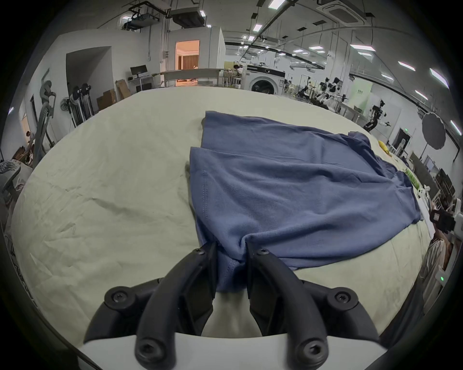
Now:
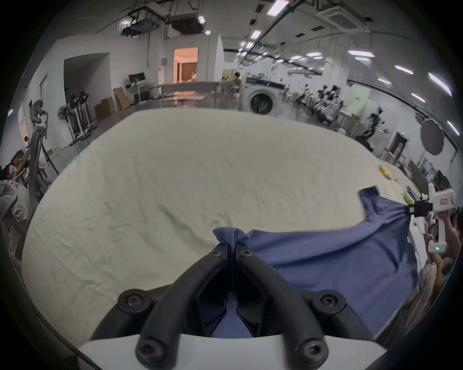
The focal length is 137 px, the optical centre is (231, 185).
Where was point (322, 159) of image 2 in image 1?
[318, 122]
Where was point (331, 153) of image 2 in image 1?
[328, 121]
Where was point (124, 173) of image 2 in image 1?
[131, 119]
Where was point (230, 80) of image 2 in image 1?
[232, 72]
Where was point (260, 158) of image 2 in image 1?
[258, 111]
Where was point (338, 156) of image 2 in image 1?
[335, 124]
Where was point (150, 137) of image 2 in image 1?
[156, 101]
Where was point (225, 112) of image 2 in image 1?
[226, 89]
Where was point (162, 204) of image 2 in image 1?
[164, 129]
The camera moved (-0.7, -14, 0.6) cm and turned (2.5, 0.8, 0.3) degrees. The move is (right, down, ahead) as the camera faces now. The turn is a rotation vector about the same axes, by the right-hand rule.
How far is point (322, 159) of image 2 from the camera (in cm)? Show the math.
In image 1: (318, 122)
Lens distortion: too large to triangulate
Estimated depth ≈ 46.0 cm
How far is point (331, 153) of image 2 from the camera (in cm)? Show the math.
In image 1: (328, 121)
Lens distortion: too large to triangulate
Estimated depth ≈ 52.7 cm
